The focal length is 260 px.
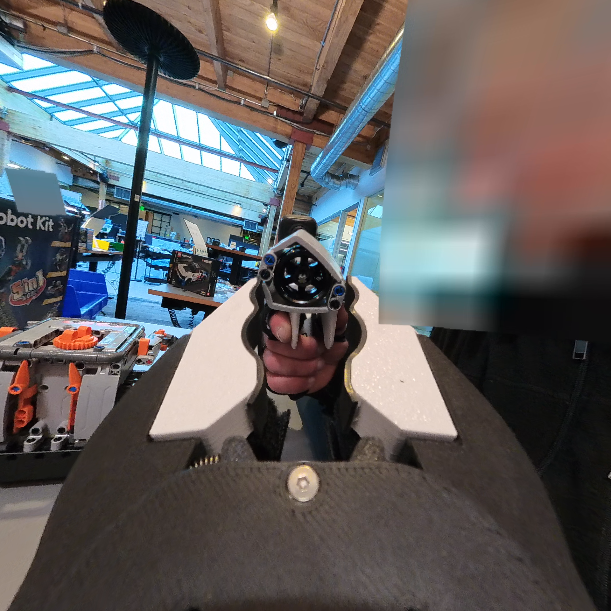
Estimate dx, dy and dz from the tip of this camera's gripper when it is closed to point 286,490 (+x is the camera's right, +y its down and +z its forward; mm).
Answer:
(-4, 51, -103)

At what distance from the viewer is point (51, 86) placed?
14.651 ft

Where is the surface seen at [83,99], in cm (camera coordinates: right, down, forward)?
(-412.8, -383.2, 476.7)

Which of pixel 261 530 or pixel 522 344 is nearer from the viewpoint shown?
pixel 261 530

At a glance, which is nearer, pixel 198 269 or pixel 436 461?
pixel 436 461

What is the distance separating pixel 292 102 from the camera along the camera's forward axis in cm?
383.0

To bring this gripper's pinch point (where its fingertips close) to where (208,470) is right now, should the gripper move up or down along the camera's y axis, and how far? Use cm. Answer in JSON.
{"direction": "down", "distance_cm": 4.8}

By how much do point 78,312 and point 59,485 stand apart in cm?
35.0

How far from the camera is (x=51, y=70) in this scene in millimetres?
4094

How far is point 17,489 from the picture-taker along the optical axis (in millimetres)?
202

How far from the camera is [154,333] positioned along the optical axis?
0.301 m

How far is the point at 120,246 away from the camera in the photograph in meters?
3.544

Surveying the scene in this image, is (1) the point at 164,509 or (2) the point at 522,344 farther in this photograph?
(2) the point at 522,344

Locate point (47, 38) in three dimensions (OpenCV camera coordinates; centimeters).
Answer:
(-319.2, -330.2, 316.9)

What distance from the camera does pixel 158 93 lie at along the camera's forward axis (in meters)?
3.493

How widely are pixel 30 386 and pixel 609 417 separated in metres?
0.428

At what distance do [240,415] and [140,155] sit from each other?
1.698 meters

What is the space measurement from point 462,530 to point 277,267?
0.405 feet

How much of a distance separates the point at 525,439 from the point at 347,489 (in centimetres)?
26.3

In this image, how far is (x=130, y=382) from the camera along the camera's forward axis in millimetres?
248

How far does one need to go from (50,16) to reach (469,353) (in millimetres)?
5602

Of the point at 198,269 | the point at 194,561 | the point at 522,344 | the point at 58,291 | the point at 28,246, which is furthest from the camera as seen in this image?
the point at 198,269

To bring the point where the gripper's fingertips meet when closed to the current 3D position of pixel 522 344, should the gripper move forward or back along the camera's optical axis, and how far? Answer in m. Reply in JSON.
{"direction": "forward", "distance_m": 0.103}

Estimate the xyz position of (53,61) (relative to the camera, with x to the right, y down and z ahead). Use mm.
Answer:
(-3217, -3108, 3270)

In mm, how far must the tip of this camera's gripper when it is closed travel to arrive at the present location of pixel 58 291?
475

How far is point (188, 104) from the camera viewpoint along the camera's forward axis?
11.815 ft

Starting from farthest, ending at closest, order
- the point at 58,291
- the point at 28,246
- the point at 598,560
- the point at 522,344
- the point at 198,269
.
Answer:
the point at 198,269, the point at 58,291, the point at 28,246, the point at 522,344, the point at 598,560
